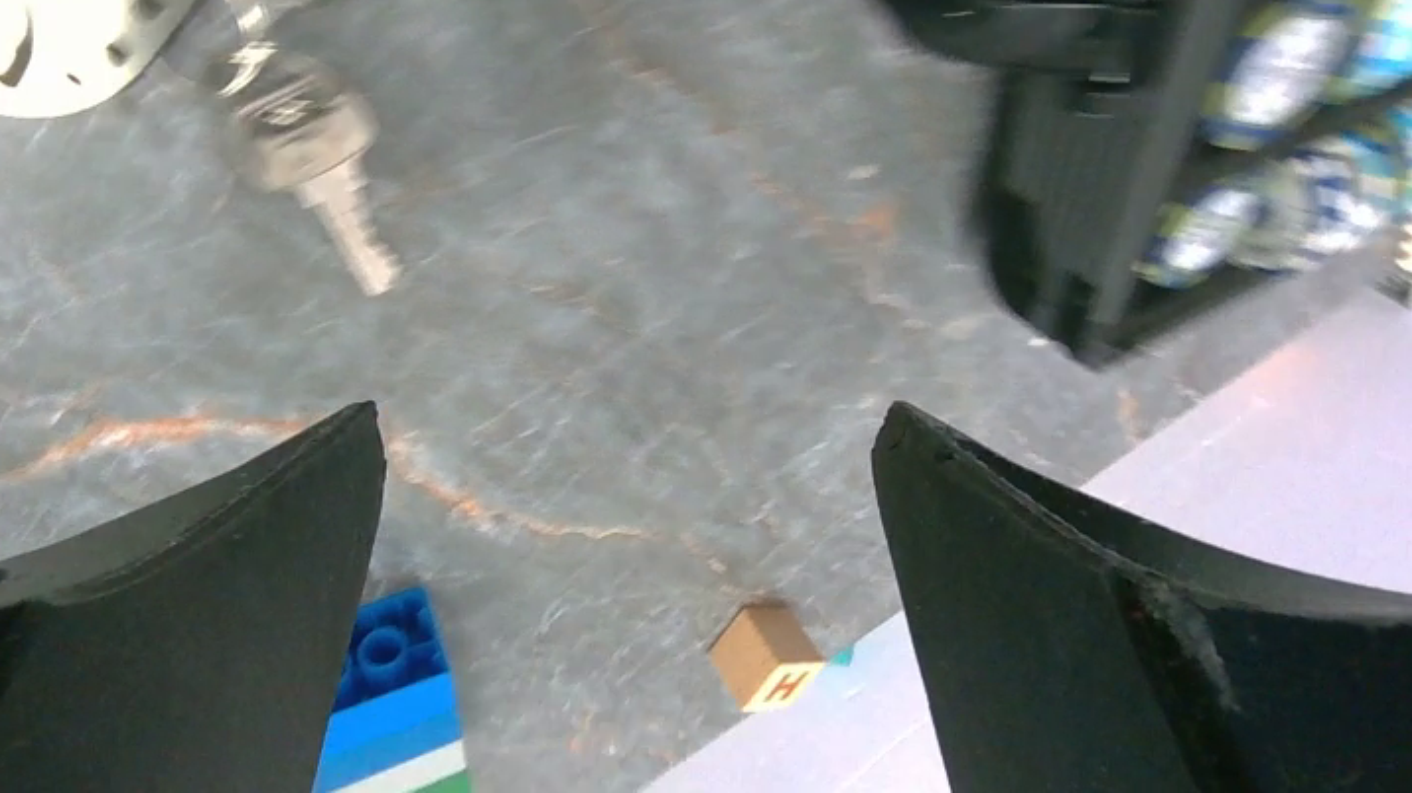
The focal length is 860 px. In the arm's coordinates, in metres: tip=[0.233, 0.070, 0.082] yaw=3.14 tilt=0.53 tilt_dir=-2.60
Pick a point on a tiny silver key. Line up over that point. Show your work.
Tiny silver key: at (300, 113)
Where the gripper would land: (494, 237)
Error right in the picture ≈ -0.036 m
Error up in the picture ≈ 0.038 m
Picture right, in the arm's axes = (cos(yaw), sin(yaw)) = (cos(3.14), sin(3.14)) = (-1.000, 0.002)
Picture up, in the arm's axes = (-sin(yaw), cos(yaw)) = (-0.002, -1.000)
Move = error right * picture right + error up * picture up = -0.036 * (-1.000, 0.002) + 0.038 * (-0.002, -1.000) = (0.036, -0.038) m
Goal = tip + move = (0.233, 0.070) + (0.036, -0.038) = (0.269, 0.032) m
Length of the move = sqrt(0.036^2 + (-0.038)^2) = 0.052 m
Lined up to begin with (within 0.02 m)? 0.052 >= 0.02, so no
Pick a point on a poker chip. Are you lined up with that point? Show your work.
Poker chip: at (1294, 48)
Where the gripper would land: (494, 237)
Error right in the picture ≈ 0.179 m
Error up in the picture ≈ 0.037 m
Picture right, in the arm's axes = (cos(yaw), sin(yaw)) = (cos(3.14), sin(3.14)) = (-1.000, 0.002)
Picture up, in the arm's axes = (-sin(yaw), cos(yaw)) = (-0.002, -1.000)
Move = error right * picture right + error up * picture up = 0.179 * (-1.000, 0.002) + 0.037 * (-0.002, -1.000) = (-0.179, -0.037) m
Goal = tip + move = (0.233, 0.070) + (-0.179, -0.037) = (0.054, 0.033) m
Length of the move = sqrt((-0.179)^2 + (-0.037)^2) = 0.183 m
Lined up (within 0.02 m)? 0.183 >= 0.02, so no
